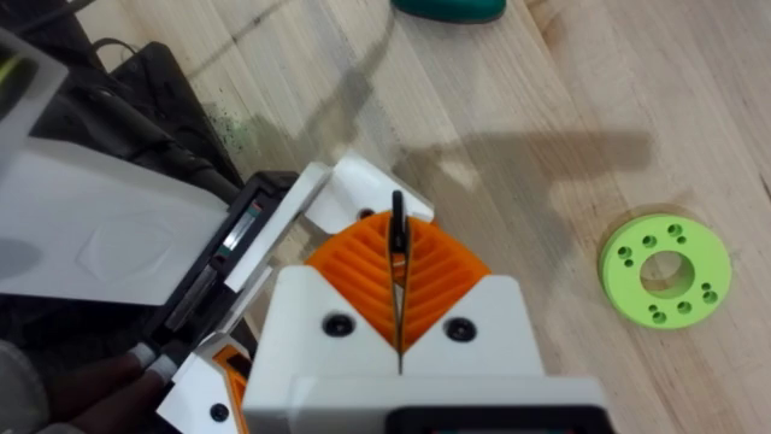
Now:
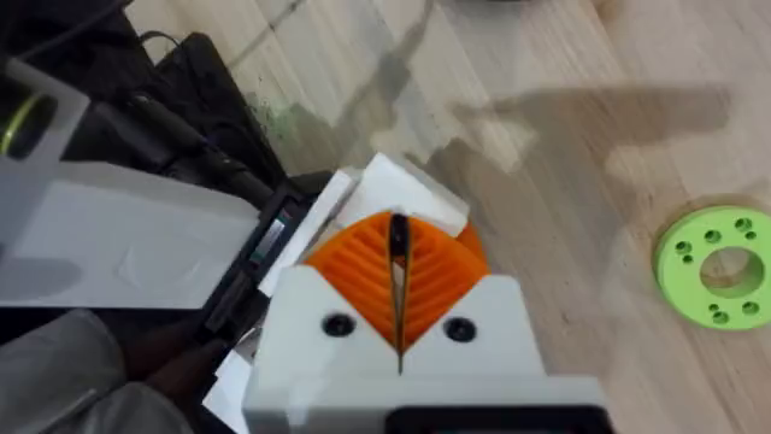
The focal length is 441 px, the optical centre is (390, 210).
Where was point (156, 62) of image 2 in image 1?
[109, 70]
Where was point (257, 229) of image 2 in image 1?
[226, 222]
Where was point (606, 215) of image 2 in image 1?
[555, 223]
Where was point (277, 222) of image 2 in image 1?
[247, 215]
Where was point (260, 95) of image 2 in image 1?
[221, 106]
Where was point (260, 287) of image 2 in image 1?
[227, 283]
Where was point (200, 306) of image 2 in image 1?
[162, 302]
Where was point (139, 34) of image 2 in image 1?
[92, 41]
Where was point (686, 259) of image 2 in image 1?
[627, 263]
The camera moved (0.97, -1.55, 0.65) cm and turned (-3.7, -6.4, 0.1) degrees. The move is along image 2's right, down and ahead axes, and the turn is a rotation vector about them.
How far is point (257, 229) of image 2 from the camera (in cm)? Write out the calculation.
In image 1: (226, 222)
Lens distortion: small
Corrected for the turn = (226, 222) rotated by (3.7, 6.4, -0.1) degrees = (280, 194)
Disparity in y = 194 − 229 = -35 px
Pixels from centre = 194 − 210 = -16 px
Depth = (focal length × move down − pixels from centre × move ahead) ÷ disparity = (441 × (-1.55) − (-16) × 0.65) ÷ (-35) = (-683.55 − (-10.4)) ÷ (-35) = -673.15 ÷ (-35) = 19.2 cm
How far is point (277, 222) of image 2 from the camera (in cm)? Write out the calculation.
In image 1: (247, 215)
Lens distortion: small
Corrected for the turn = (247, 215) rotated by (3.7, 6.4, -0.1) degrees = (300, 187)
Disparity in y = 187 − 222 = -35 px
Pixels from centre = 187 − 210 = -23 px
Depth = (focal length × move down − pixels from centre × move ahead) ÷ disparity = (441 × (-1.55) − (-23) × 0.65) ÷ (-35) = (-683.55 − (-14.95)) ÷ (-35) = -668.6 ÷ (-35) = 19.1 cm
